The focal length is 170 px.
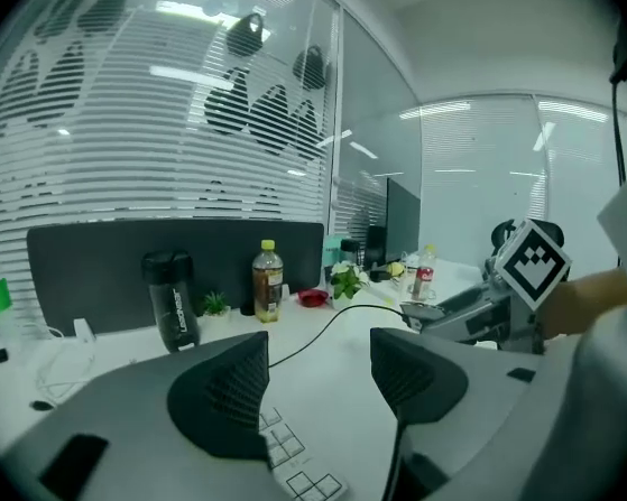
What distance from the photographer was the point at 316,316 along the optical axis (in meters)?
0.444

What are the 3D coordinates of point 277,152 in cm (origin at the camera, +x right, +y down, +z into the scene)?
(-11.5, -31.2, 49.2)

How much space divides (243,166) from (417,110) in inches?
73.94

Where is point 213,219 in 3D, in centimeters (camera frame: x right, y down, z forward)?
(-22.5, -7.1, 34.8)

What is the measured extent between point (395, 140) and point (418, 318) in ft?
3.923

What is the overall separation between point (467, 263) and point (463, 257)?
6.4 centimetres

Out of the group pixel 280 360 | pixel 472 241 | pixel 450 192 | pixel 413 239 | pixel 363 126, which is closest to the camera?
pixel 280 360

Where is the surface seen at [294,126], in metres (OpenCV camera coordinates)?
(-0.068, -0.434, 0.510)

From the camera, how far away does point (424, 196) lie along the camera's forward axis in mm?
1383

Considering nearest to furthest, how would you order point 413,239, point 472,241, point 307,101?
point 307,101, point 413,239, point 472,241

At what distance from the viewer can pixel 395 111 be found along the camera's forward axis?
0.924m

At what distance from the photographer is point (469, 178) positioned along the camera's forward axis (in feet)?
3.502

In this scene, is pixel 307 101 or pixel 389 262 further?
pixel 389 262

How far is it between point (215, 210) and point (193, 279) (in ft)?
0.674

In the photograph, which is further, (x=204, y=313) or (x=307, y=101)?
(x=307, y=101)

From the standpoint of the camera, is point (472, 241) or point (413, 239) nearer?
point (413, 239)

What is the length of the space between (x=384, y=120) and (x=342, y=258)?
0.913 metres

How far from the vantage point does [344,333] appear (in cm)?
37.5

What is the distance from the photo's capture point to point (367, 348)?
32.5cm

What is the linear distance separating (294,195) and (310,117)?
32.5 cm

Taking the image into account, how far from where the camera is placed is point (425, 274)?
515 millimetres

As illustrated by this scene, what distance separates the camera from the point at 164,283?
214 mm

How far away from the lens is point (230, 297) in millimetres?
404
